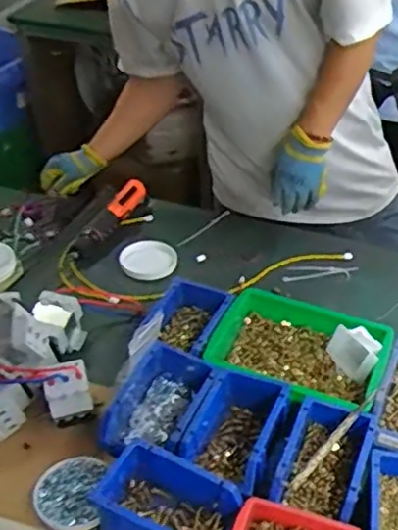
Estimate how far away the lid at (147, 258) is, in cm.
113.7
